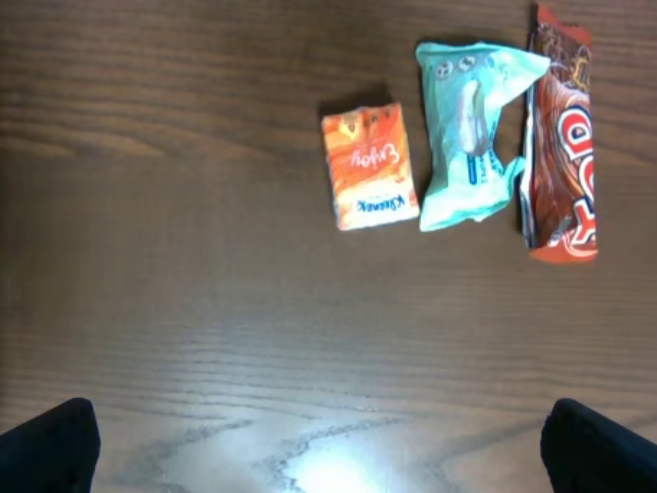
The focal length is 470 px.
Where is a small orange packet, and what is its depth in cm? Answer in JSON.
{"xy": [365, 136], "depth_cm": 29.4}
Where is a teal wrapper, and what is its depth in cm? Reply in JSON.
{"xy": [477, 74], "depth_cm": 28.4}
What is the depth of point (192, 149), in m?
0.319
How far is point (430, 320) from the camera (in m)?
0.330
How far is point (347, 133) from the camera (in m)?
0.297
